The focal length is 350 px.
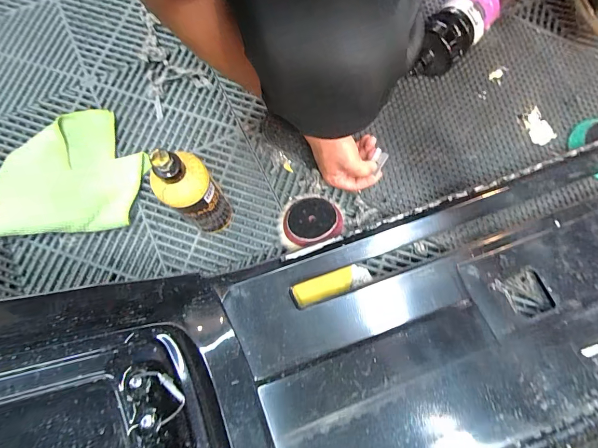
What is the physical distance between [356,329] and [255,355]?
0.141 meters

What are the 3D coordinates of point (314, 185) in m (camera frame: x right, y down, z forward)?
(0.025, -0.060, 0.544)

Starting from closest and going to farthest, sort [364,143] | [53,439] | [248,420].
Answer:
[53,439], [248,420], [364,143]

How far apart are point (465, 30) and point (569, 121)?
231 mm

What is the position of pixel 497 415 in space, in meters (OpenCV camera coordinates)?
(0.241, 0.233, 0.421)

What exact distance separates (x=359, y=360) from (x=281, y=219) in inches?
9.15

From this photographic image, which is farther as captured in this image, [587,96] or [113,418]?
[587,96]

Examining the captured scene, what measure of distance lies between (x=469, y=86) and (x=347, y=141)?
0.896 feet

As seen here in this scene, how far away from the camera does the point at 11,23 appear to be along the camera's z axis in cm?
64.2

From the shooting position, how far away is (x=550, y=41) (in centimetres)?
60.5

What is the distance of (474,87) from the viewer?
58.7 centimetres

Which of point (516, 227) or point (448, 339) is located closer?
point (448, 339)

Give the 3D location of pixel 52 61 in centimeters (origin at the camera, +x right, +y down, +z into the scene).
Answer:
(-42.2, -27.9, 62.0)

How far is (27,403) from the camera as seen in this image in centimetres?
40.5

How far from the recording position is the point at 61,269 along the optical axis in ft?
1.771

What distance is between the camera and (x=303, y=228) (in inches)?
20.34

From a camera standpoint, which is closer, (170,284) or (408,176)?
(170,284)

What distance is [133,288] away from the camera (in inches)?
17.55

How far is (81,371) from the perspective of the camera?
42.5 cm

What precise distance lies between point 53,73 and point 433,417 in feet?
2.575

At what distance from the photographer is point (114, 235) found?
1.819 ft

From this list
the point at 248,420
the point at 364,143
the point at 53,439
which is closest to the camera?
the point at 53,439

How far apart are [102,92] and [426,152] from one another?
54.6 cm
